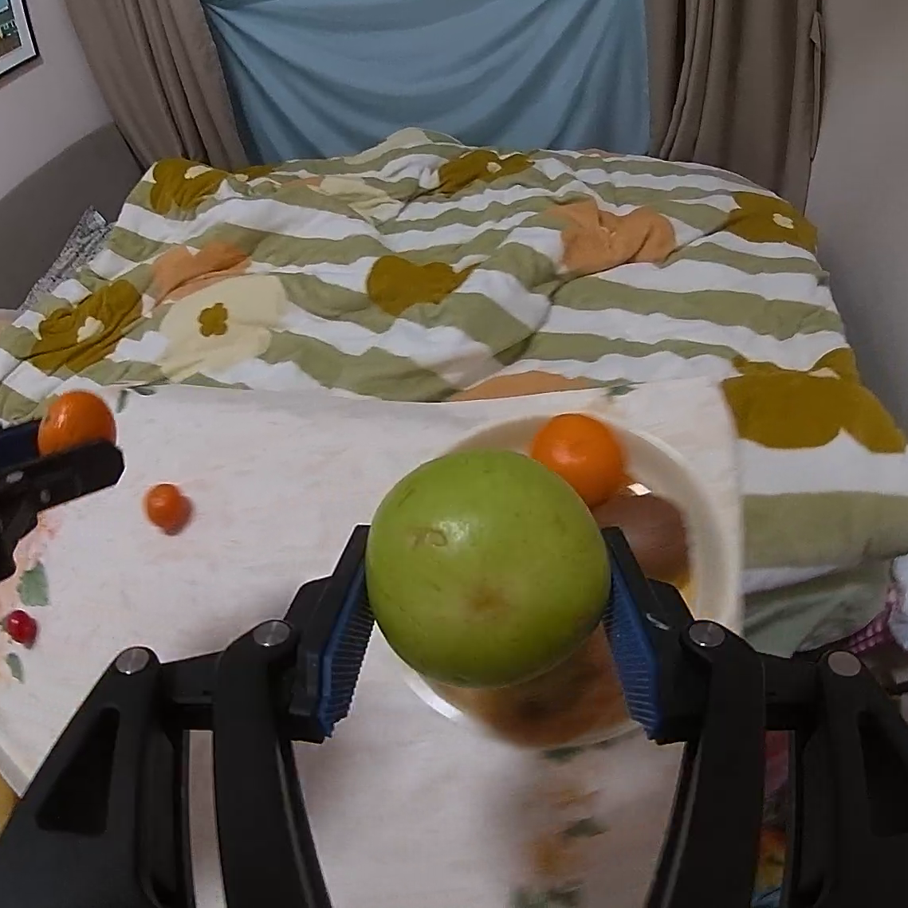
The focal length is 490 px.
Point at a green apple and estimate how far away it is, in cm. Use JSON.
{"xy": [485, 567], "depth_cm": 8.2}
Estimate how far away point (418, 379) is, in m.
0.594
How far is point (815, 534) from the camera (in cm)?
38.9
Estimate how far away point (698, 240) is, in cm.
78.3
